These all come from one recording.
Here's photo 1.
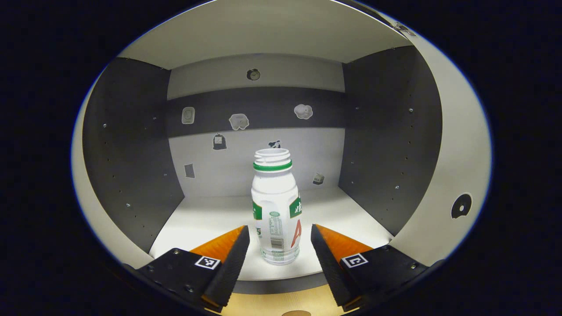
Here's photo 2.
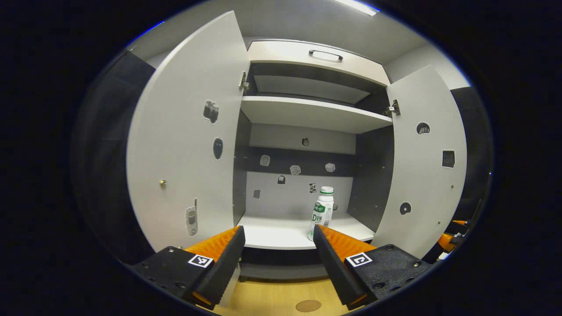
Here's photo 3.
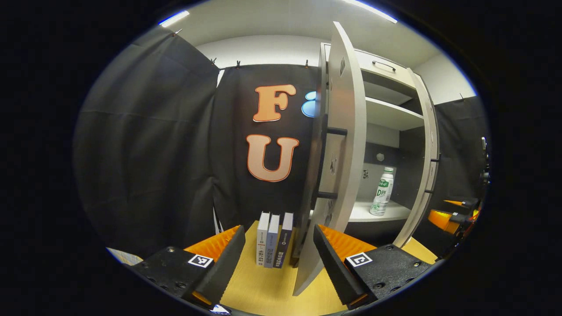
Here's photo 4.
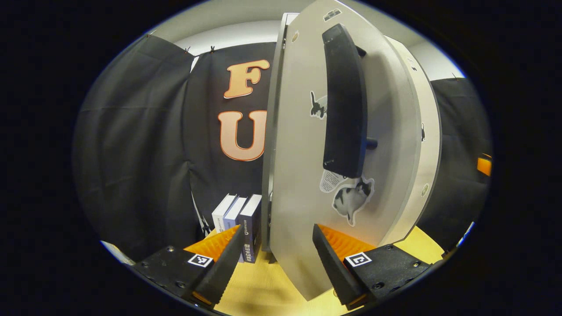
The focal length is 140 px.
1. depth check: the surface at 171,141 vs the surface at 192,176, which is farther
surface at 192,176
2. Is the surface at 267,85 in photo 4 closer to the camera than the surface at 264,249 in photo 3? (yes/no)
No.
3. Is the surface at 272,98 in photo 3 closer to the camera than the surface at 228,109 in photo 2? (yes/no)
No.
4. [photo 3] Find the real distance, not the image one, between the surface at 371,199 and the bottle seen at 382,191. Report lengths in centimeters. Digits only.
25.6
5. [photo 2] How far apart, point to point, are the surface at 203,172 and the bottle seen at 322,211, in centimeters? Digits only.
33.2
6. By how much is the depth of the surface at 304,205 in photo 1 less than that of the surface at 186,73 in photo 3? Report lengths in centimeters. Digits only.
21.1
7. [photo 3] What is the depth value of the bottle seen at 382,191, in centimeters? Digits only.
40.4
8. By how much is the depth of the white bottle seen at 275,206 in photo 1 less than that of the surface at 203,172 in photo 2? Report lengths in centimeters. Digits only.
6.1
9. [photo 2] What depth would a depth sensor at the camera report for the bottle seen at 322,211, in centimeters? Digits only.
36.4
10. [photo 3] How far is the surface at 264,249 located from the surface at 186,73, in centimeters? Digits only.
112.5
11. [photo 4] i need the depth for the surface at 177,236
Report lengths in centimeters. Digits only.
62.6
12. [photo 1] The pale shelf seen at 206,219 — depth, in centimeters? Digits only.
26.9
